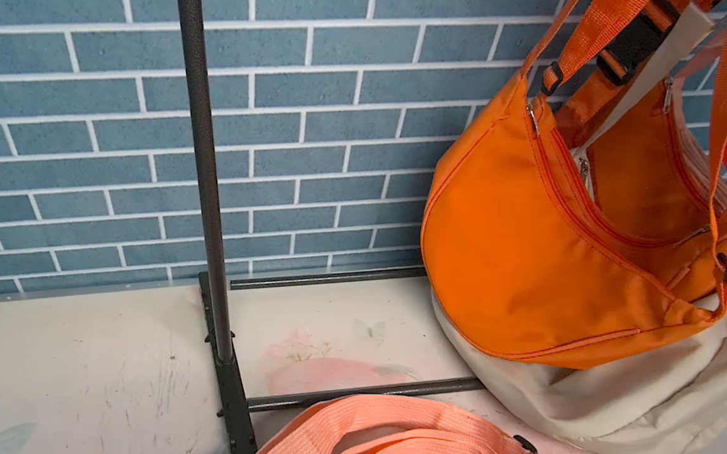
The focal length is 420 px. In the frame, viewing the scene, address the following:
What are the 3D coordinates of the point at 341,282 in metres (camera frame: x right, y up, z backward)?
(-0.035, -0.077, -0.613)

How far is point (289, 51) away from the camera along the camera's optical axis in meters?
0.466

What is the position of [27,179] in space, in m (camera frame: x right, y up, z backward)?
(-0.380, 0.056, -0.420)

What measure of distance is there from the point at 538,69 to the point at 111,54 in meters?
0.471

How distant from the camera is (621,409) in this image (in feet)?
1.303

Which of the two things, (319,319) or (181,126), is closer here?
(181,126)

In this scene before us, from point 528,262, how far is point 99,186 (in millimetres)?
478

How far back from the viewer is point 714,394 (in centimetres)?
39.0

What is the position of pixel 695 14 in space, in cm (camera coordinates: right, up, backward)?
(26.0, 15.7, -45.9)

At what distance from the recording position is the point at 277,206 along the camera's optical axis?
0.563 meters

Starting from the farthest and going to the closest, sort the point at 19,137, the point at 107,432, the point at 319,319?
the point at 319,319, the point at 19,137, the point at 107,432

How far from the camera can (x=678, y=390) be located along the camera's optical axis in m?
0.399

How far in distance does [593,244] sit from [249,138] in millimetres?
363

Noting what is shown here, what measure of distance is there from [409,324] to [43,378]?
1.488ft

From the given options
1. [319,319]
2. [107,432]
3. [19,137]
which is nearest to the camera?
[107,432]

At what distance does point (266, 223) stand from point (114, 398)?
284 millimetres

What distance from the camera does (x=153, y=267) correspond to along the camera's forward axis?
20.98 inches

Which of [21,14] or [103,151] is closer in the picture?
[21,14]

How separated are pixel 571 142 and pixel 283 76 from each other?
335 mm

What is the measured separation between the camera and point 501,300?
1.588ft

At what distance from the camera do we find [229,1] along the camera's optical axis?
0.420 meters

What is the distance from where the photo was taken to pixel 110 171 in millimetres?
451

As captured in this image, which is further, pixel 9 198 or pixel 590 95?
pixel 590 95
